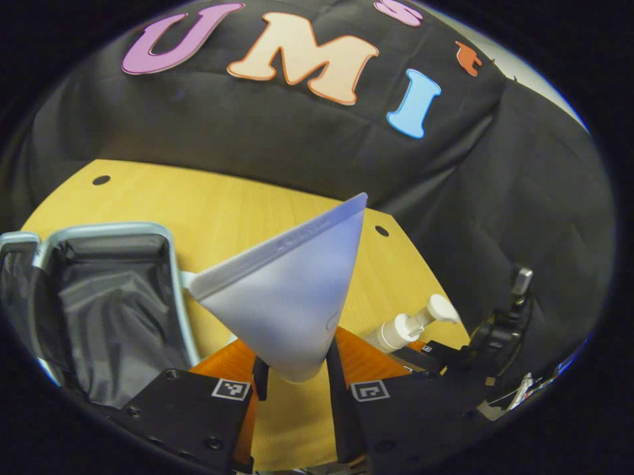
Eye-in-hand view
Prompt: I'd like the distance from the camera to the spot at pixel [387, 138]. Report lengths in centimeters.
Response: 56.8

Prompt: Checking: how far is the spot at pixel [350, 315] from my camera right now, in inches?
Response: 13.6

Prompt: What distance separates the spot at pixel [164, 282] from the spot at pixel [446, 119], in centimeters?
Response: 93.0

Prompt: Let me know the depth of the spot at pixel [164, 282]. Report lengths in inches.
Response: 9.4

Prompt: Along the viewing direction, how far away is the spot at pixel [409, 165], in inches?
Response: 26.5

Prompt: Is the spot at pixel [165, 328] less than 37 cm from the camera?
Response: Yes

